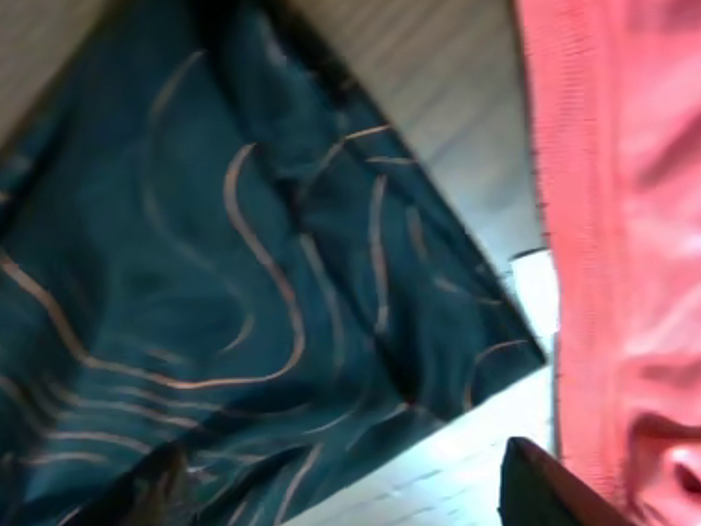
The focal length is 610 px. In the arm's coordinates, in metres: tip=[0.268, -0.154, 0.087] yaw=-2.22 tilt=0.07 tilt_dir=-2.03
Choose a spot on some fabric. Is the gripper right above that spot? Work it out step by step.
Fabric: at (203, 289)
Going straight down, the gripper lands at: (321, 254)
Offset right in the image ≈ -0.038 m
Offset up in the image ≈ -0.011 m
Image right, in the arm's axes = (cos(yaw), sin(yaw)) = (cos(-2.22), sin(-2.22)) = (-0.605, -0.797)
Image up, in the arm's axes = (-sin(yaw), cos(yaw)) = (0.797, -0.605)
Move = offset right × image right + offset up × image up = -0.038 × (-0.605, -0.797) + (-0.011) × (0.797, -0.605) = (0.014, 0.037) m
New position = tip + move = (0.268, -0.154) + (0.014, 0.037) = (0.282, -0.117) m
Length of the move = √(0.014² + 0.037²) = 0.040 m
Lined up (within 0.02 m)? 0.040 ≥ 0.02, so no
